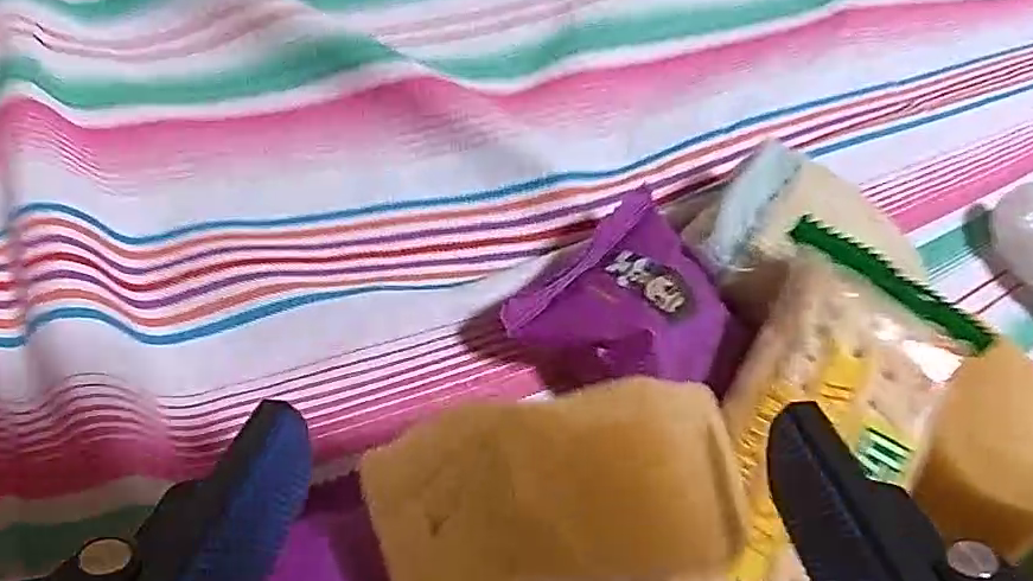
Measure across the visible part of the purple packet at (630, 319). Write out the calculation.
True size ≈ 4.0 cm
Opposite edges: (571, 371), (697, 263)
Apparent size = √((697 - 571)² + (371 - 263)²) = 166 px
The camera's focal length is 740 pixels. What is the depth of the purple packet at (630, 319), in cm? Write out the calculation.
Depth = focal length · true size / apparent size = 740 · 4.0 / 166 = 17.8 cm
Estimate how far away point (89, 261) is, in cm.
15.4
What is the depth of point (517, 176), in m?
0.21
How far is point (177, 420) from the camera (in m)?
0.14
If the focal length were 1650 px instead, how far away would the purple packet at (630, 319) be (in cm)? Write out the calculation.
Depth = focal length · true size / apparent size = 1650 · 4.0 / 166 = 39.8 cm
